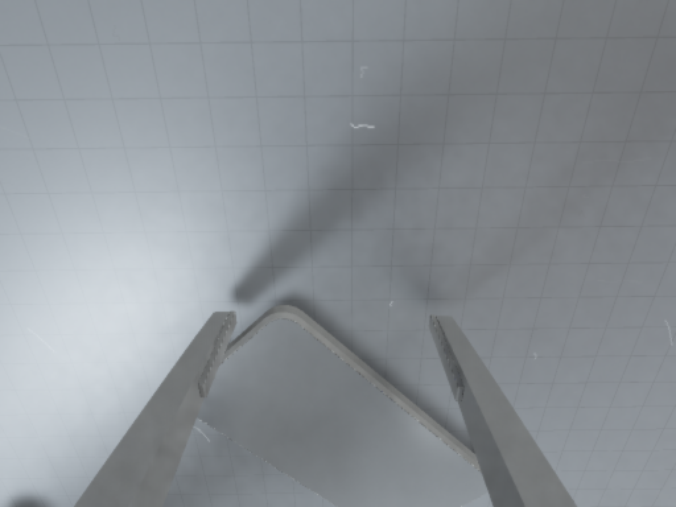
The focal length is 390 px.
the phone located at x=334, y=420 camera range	6.7 in
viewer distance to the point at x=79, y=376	6.7 in
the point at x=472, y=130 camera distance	4.9 in
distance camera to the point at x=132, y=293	6.0 in
